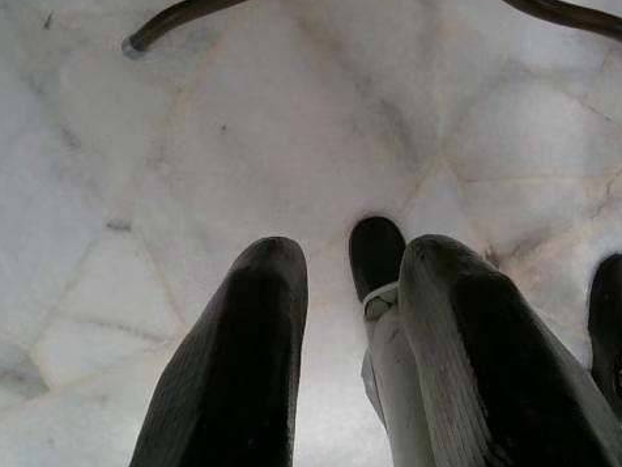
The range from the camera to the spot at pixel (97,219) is 677mm.
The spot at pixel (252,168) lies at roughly 659mm from the camera.
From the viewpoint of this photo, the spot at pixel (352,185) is 651mm away.
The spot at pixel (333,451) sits 653mm from the camera.
